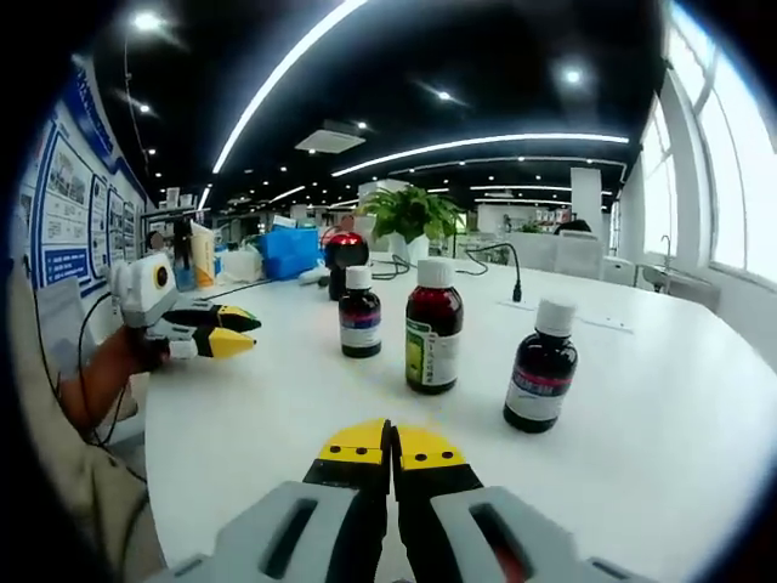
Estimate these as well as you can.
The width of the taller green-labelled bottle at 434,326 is 0.045 m.
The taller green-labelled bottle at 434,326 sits 0.196 m from the camera.
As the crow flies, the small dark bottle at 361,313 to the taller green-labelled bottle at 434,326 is 0.102 m.
